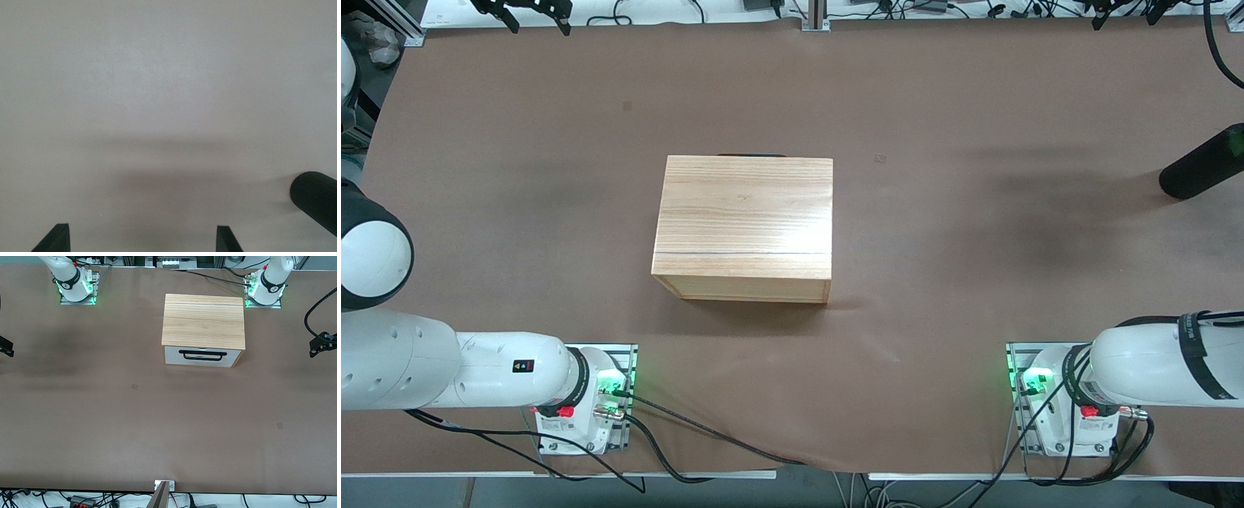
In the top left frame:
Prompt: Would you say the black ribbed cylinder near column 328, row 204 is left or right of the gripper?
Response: Right.

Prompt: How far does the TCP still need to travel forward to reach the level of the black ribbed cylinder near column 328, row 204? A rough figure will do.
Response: About 29 cm.

